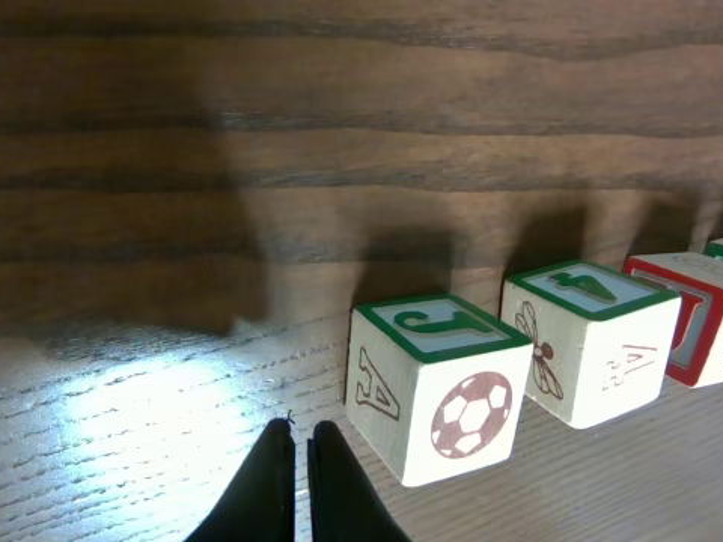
From the image, the width of the soccer-ball block near 437,356 is estimated at 0.04 m.
From the look of it, the soccer-ball block near 437,356 is 0.10 m from the camera.
In the real scene, the bee drawing near 544,378 and the soccer-ball block near 437,356 are separated by 0.05 m, point to point.
Measured from the camera, the bee drawing is 0.12 m away.
